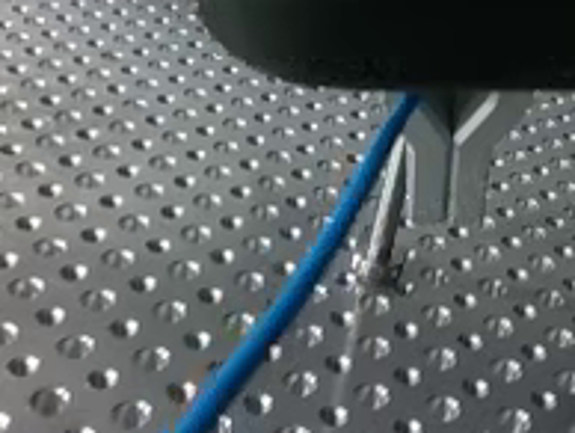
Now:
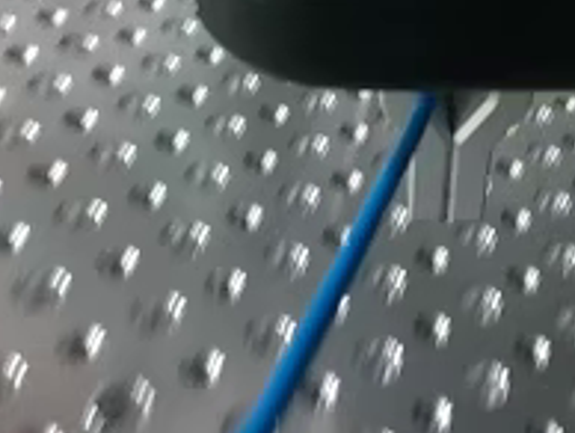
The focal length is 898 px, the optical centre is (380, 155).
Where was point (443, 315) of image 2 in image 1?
out of view
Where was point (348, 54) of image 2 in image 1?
on the gripper
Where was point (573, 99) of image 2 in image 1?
[549, 392]
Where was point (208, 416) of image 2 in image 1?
out of view
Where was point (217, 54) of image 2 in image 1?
[190, 387]
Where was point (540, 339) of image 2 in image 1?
out of view
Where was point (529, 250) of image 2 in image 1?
out of view
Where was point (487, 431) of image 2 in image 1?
out of view
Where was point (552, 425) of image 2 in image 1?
out of view
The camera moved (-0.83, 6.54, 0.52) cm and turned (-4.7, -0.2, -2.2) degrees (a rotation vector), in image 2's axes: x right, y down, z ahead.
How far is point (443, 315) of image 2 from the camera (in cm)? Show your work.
In image 1: out of view, so can't triangulate
Depth ~ 17.5 cm
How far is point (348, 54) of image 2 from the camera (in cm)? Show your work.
In image 1: it moves with the camera, so can't triangulate
Depth ~ 9.2 cm
